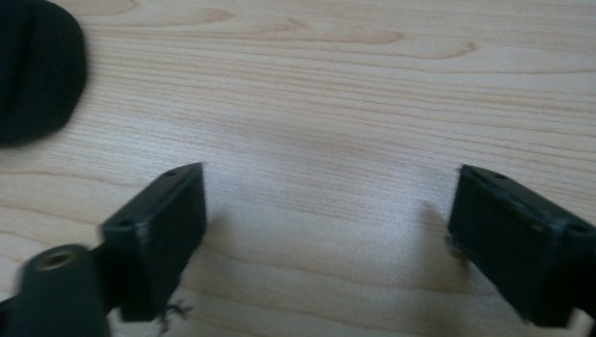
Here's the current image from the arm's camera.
(1) I want to know how far the surface at (263, 108) is from the camera.
Solution: 12.5 cm.
(2) how far away is the surface at (212, 120) from the camera in this shot
Solution: 12.3 cm.
(3) What distance is there between the surface at (263, 108) and the surface at (319, 128)?
Solution: 2.5 cm.
(4) Judging from the image, how far is the surface at (340, 291) from the surface at (196, 47)?
Solution: 12.3 cm.
(5) The surface at (319, 128) and the surface at (196, 47): which one is nearer to the camera?
Solution: The surface at (319, 128).
(6) Camera-to-surface at (357, 232) range?
Solution: 10.1 cm.
